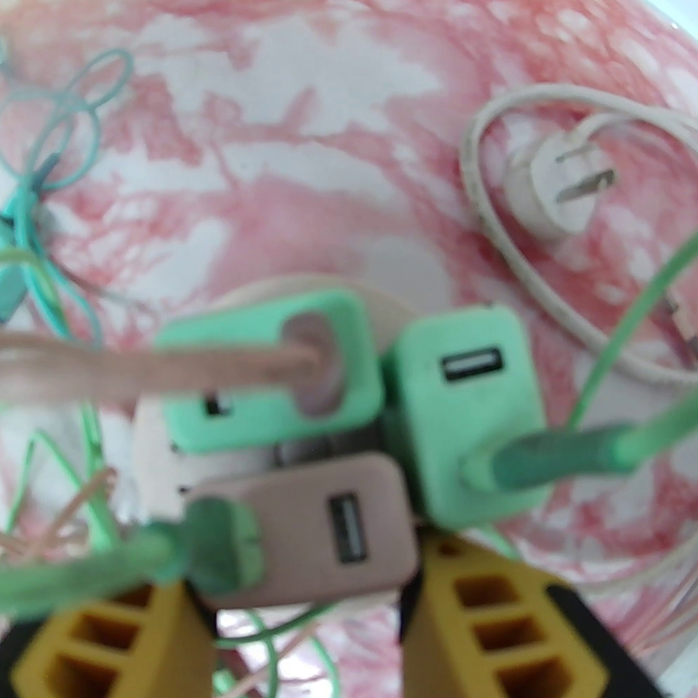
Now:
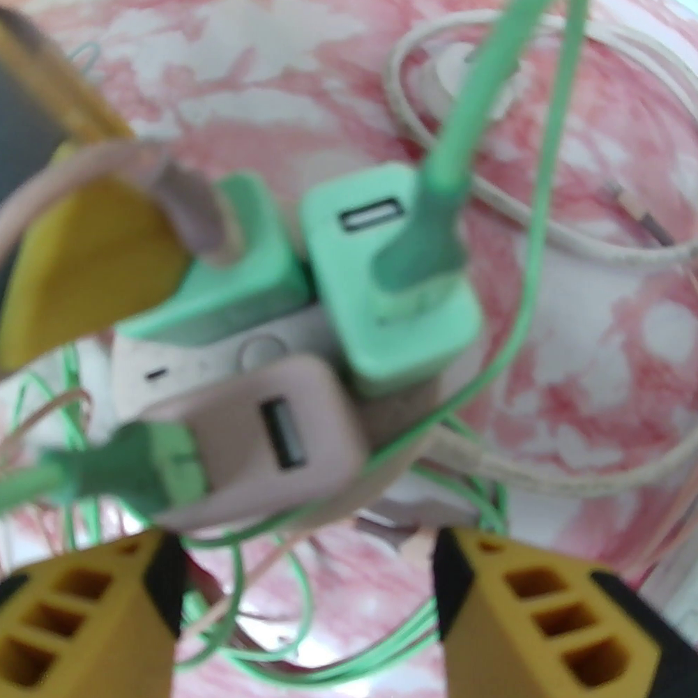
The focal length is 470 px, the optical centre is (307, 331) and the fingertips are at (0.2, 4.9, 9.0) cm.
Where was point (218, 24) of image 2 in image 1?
[271, 51]
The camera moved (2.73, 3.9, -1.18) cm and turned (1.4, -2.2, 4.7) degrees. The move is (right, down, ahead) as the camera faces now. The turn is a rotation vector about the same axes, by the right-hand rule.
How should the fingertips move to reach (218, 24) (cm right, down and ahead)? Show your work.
In image 1: (271, 51)
Lens distortion: too large to triangulate
Estimated depth ~ 20.1 cm
Right of the camera ~ -4.7 cm
Down from the camera ~ -16.2 cm
Offset = (right, down, depth) - fingertips = (-4.7, -16.2, 20.1) - (0.2, 4.9, 9.0) = (-4.9, -21.1, 11.1) cm
Between the fingers? no
